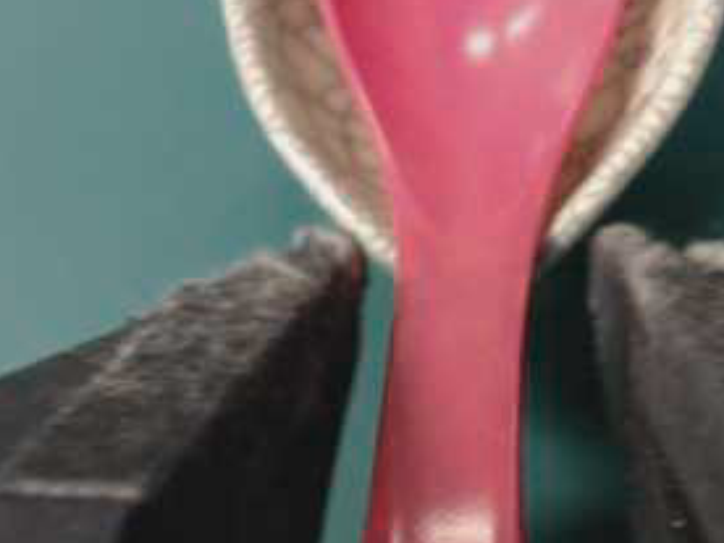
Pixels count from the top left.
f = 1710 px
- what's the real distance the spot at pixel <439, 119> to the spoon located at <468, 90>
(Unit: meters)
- 0.005 meters
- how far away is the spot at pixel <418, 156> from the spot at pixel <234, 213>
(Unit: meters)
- 0.035 meters
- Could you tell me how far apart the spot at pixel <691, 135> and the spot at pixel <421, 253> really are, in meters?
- 0.050 meters
